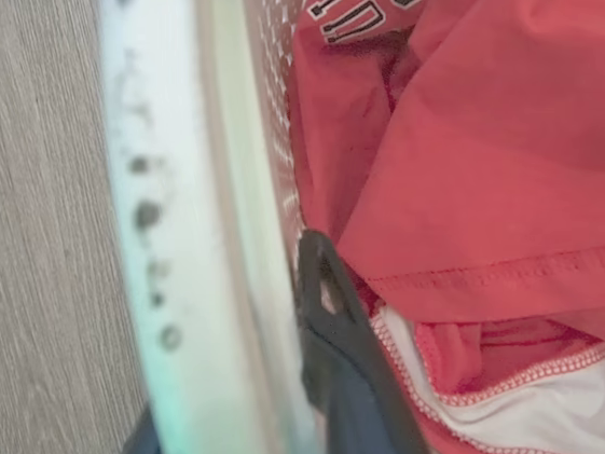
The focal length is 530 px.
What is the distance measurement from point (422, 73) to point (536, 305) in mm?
70

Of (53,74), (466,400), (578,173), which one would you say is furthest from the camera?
(53,74)

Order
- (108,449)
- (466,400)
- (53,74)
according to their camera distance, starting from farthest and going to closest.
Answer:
(108,449), (53,74), (466,400)

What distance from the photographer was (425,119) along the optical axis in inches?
5.32

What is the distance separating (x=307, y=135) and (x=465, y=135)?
48 millimetres

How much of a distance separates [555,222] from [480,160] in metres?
0.026

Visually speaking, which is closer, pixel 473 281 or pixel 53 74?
pixel 473 281

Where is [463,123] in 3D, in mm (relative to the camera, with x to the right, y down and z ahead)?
(41, -27, 133)

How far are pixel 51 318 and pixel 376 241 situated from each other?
31.5 centimetres

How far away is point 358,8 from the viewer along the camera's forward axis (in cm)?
16.0

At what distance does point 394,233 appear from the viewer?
0.143 metres

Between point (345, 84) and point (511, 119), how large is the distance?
0.189 ft

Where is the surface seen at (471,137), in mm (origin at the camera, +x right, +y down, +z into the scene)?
(43, -23, 134)

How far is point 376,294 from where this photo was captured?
15.5 centimetres

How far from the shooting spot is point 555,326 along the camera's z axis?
0.541 ft

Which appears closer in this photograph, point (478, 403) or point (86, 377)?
point (478, 403)

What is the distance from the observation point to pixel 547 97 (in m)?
0.122

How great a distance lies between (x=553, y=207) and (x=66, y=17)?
1.130ft

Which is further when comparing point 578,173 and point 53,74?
point 53,74

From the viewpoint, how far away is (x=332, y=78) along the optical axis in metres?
0.167

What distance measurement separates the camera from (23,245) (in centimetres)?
37.1

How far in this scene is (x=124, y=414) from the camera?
39.2 centimetres

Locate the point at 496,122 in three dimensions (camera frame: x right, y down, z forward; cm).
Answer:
(4.9, -2.6, 13.1)
